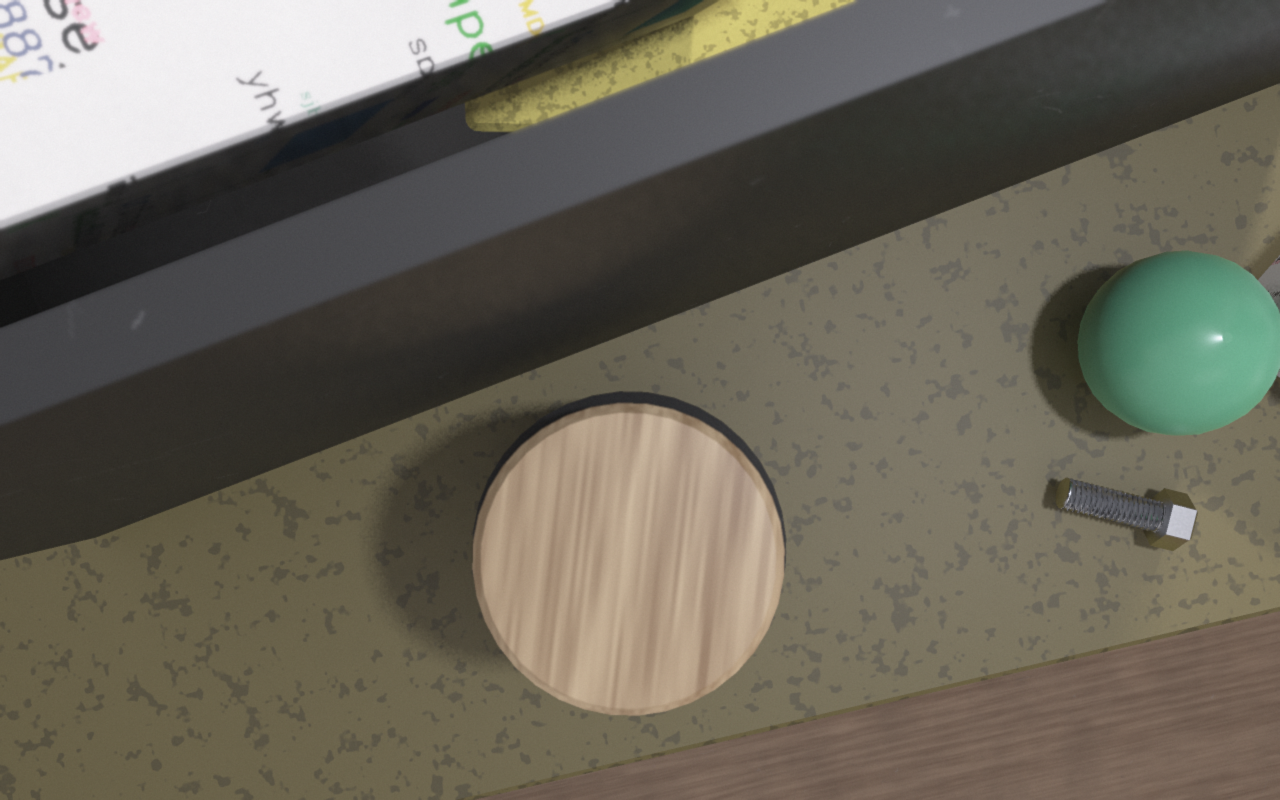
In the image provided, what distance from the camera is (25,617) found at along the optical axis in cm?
33.6

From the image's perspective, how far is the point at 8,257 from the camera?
0.16 metres

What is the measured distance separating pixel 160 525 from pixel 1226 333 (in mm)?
312

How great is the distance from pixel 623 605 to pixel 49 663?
21.4cm

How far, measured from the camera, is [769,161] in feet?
0.44

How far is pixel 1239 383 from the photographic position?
0.940 ft

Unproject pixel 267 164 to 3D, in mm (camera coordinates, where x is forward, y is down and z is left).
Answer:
(182, -40, 63)

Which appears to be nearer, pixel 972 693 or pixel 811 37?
pixel 811 37

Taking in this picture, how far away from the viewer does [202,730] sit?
0.34 meters

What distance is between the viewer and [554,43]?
7.34 inches

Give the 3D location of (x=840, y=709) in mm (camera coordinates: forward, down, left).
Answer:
(335, 96, -62)

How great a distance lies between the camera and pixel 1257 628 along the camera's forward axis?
4.095 feet

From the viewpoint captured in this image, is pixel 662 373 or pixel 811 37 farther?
pixel 662 373

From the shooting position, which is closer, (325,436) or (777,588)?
(777,588)

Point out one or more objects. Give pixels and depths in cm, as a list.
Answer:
- bolt [1151,515]: 32.4 cm
- jar [628,553]: 22.5 cm

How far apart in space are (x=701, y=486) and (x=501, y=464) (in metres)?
0.05

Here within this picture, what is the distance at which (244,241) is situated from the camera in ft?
0.38

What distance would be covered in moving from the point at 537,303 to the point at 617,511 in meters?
0.06
